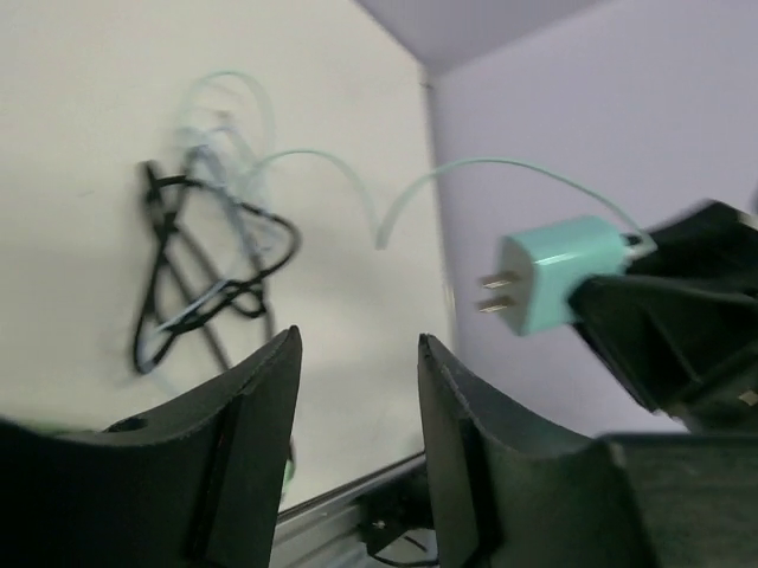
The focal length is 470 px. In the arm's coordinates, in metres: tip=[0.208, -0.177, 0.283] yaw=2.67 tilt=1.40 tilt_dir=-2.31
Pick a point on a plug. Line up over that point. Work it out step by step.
Plug: pixel (546, 260)
Going straight down, the gripper lands at: (7, 396)
Offset right in the image ≈ 0.048 m
Offset up in the image ≈ 0.034 m
Image right, in the arm's axes = (cos(yaw), sin(yaw)) = (cos(2.67), sin(2.67)) = (-0.891, 0.454)
Image up, in the arm's axes = (-sin(yaw), cos(yaw)) = (-0.454, -0.891)
Move = offset right × image right + offset up × image up = 0.048 × (-0.891, 0.454) + 0.034 × (-0.454, -0.891) = (-0.058, -0.009) m
Target = tip + move = (0.208, -0.177) + (-0.058, -0.009) = (0.150, -0.186) m
Length of the move = √((-0.058)² + (-0.009)²) = 0.059 m
Lined up before the move (within 0.02 m)? 0.059 ≥ 0.02, so no
